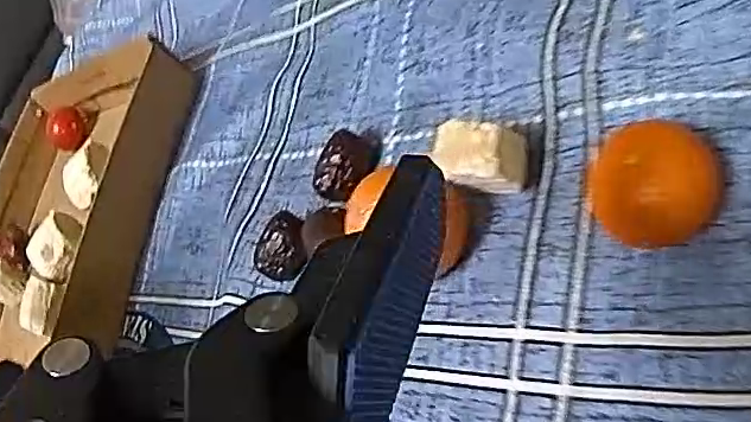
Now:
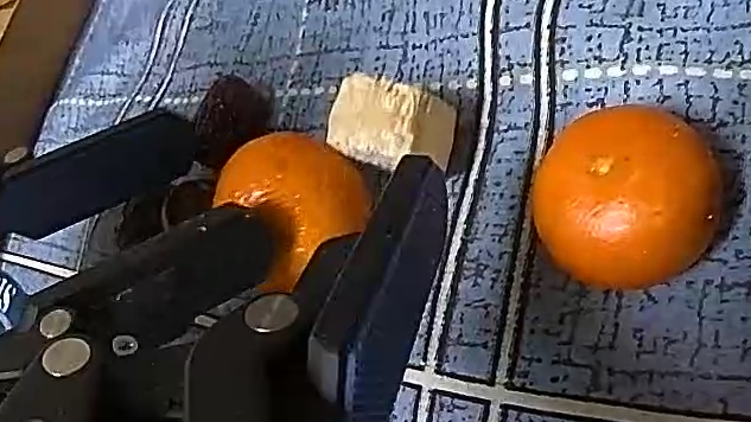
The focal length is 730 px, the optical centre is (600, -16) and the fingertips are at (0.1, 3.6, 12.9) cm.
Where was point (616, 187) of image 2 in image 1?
[643, 177]
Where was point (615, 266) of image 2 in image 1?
[646, 234]
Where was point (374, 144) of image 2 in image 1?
[468, 169]
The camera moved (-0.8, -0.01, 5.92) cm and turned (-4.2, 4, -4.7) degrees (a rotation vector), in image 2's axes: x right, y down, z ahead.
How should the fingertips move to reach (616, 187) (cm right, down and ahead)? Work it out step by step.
In image 1: (643, 177)
Lens distortion: small
With the camera's turn undone = (643, 177) rotated by (4.2, -4, 4.7) degrees = (578, 121)
Shift in y = 121 - 187 = -66 px
Pixels from centre = 121 - (-16) = 137 px
Depth = (focal length × move down - pixels from centre × move ahead) / shift = (730 × (-0.01) - 137 × 5.92) / (-66) = (-7.3 - 811.04) / (-66) = -818.34 / (-66) = 12.4 cm
Right of the camera = (x - centre x) × depth / focal length = (616 - 600) × 12.4 / 730 = 0.3 cm
Down from the camera = (y - centre y) × depth / focal length = (187 - (-16)) × 12.4 / 730 = 3.4 cm
Offset = (right, down, depth) - fingertips = (0.3, 3.4, 12.4) - (0.1, 3.6, 12.9) = (0.2, -0.2, -0.5) cm
Would the fingertips close on that exact spot? yes
